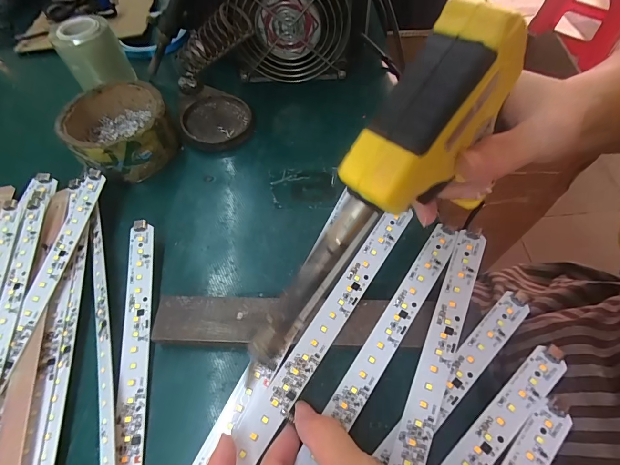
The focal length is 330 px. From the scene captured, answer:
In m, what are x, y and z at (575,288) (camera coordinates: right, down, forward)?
(0.272, 0.057, 0.343)

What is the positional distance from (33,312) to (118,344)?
6.3 centimetres

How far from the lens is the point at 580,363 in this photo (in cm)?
26.6

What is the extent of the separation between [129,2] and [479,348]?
520 millimetres

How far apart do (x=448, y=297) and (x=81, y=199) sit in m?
0.28

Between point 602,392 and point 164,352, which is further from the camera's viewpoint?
point 602,392

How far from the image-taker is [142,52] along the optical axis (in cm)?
38.5

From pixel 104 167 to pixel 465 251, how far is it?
286 mm

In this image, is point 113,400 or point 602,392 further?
point 602,392

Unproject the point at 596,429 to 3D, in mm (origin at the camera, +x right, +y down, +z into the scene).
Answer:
(210, 144, 246)

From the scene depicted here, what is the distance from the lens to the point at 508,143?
0.15 metres

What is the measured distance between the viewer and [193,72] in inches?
12.52

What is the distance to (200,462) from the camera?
184 mm

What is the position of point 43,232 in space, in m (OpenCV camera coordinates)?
(-0.200, 0.000, 0.251)

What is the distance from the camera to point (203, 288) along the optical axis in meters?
0.24

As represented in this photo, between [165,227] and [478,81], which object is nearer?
[478,81]

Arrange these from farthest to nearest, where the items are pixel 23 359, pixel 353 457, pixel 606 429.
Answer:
pixel 606 429, pixel 23 359, pixel 353 457

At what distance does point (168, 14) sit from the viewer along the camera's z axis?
316mm

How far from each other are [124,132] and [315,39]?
0.639 feet

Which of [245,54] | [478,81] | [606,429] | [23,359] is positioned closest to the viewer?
[478,81]

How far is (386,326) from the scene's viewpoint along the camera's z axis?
209 millimetres

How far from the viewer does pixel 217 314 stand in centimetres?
21.9

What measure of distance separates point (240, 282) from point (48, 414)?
0.444 feet
